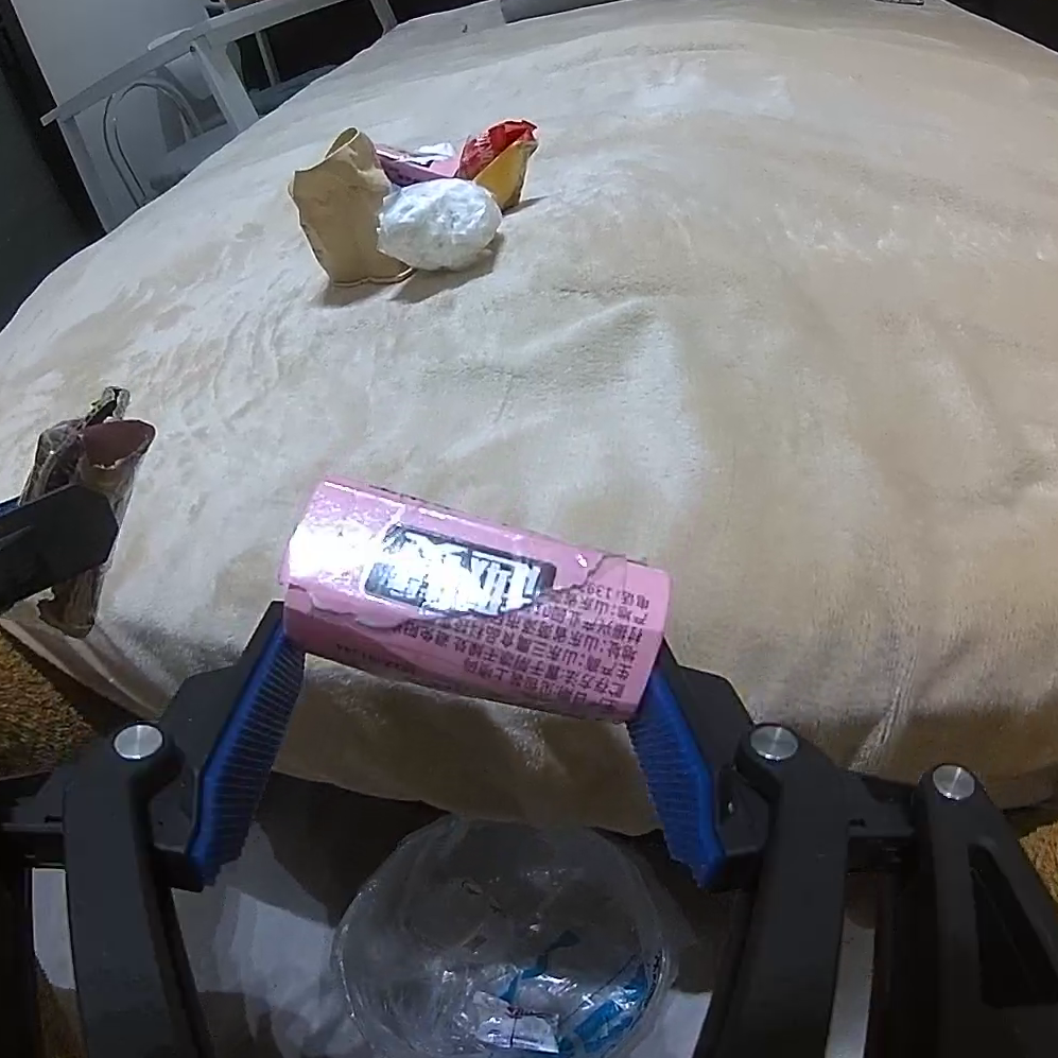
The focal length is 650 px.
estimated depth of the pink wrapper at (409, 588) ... 10.1 cm.
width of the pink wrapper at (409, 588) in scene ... 2.8 cm.
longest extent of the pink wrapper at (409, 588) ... 6.2 cm.
